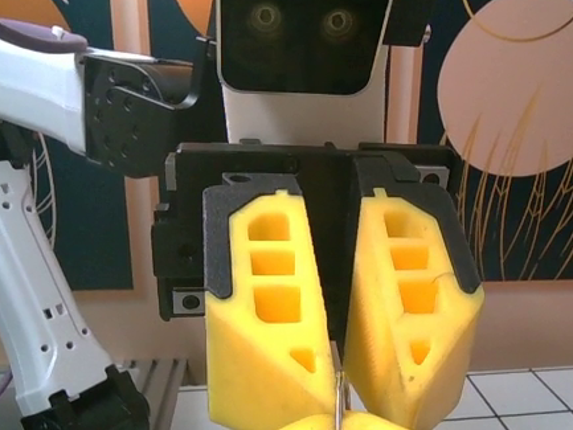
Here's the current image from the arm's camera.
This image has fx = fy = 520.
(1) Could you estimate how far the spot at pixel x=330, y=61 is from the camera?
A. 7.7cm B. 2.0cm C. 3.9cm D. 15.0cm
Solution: D
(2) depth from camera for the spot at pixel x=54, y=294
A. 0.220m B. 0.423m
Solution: B
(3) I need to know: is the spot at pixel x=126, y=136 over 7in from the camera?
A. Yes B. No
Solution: A
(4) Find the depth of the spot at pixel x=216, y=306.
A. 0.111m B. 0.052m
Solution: A
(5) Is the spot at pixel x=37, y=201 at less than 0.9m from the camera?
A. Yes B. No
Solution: A
